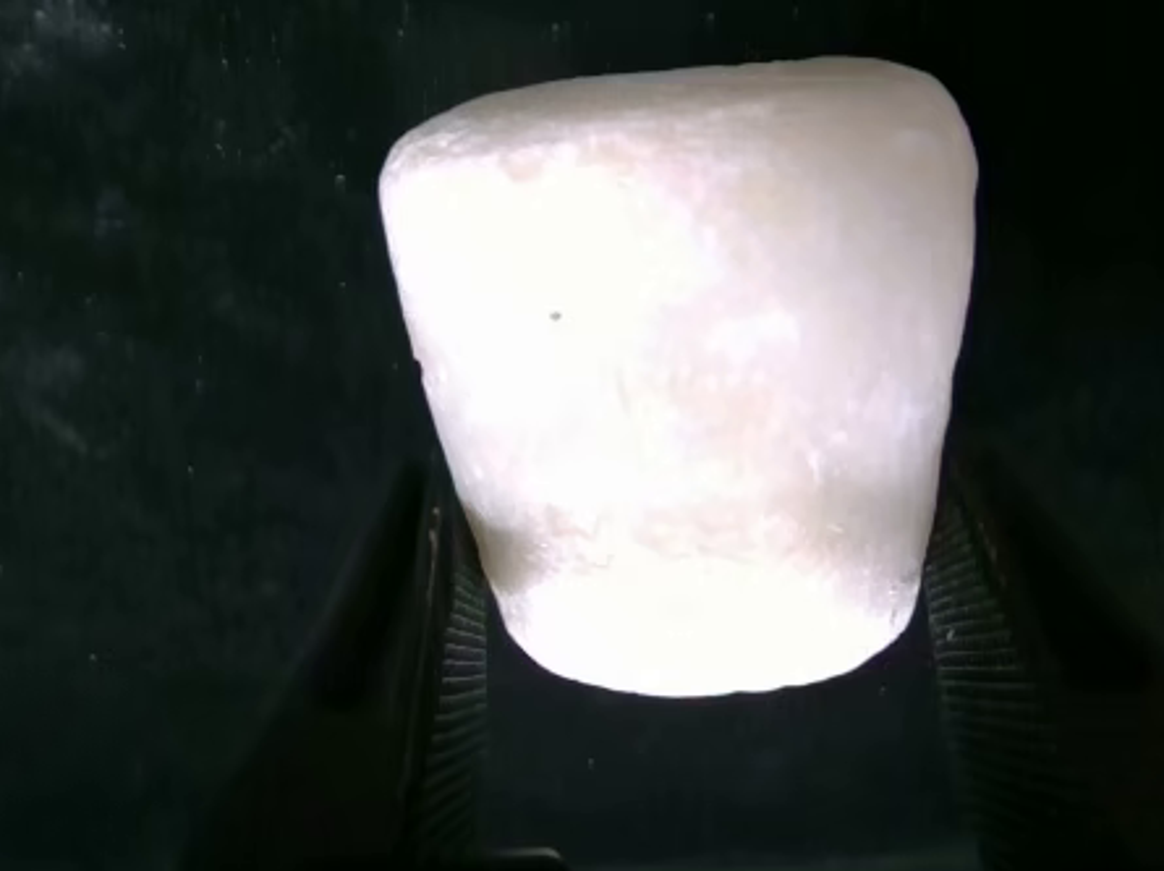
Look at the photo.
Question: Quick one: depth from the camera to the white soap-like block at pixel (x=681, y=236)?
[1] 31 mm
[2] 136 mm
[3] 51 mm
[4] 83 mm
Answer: 4

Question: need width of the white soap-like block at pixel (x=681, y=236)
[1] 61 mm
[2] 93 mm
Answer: 1

